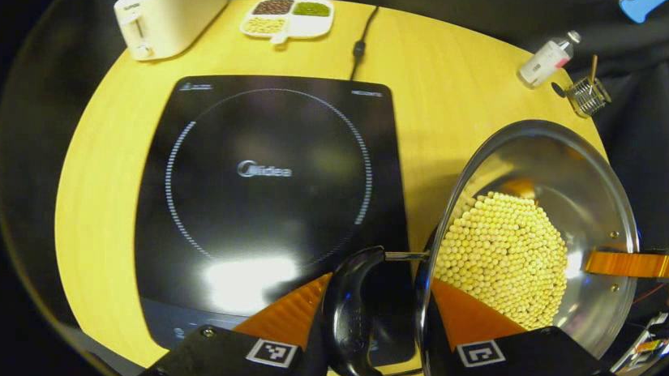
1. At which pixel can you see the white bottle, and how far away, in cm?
(546, 60), 31 cm
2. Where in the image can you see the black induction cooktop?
(264, 174)
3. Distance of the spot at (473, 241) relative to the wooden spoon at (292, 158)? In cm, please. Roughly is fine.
I can't answer that: there isn't a wooden spoon in the photo.
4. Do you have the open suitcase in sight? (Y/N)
N
